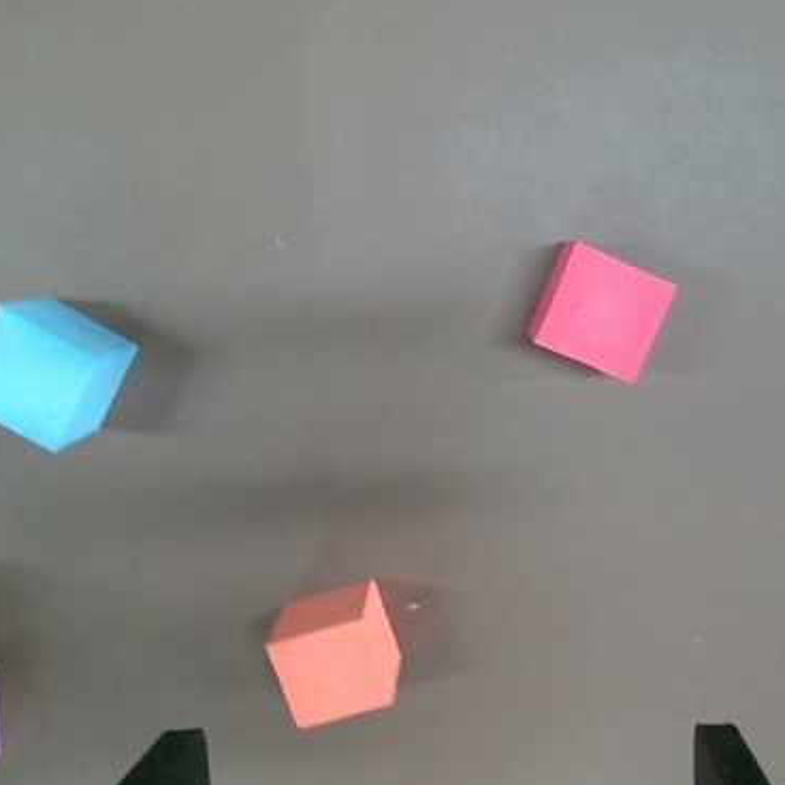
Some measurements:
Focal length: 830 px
[INFO] TCP to the small light blue foam cube at (x=47, y=367) along tool axis: 298 mm
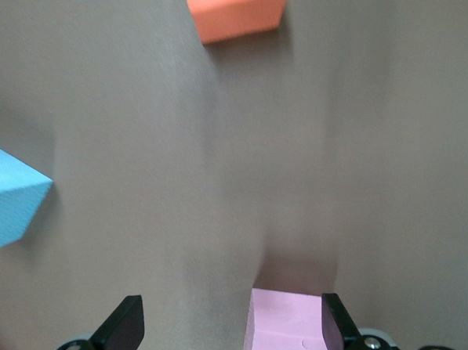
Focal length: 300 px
[INFO] TCP to the light blue block at (x=25, y=187) along tool axis: 60 mm
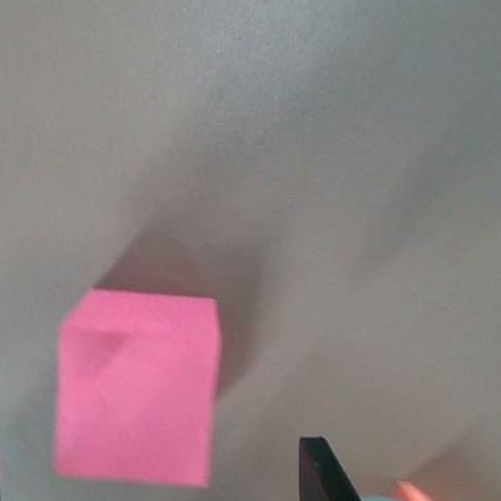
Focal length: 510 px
[INFO] TCP to the pink block at (x=140, y=353) along tool axis: 24 mm
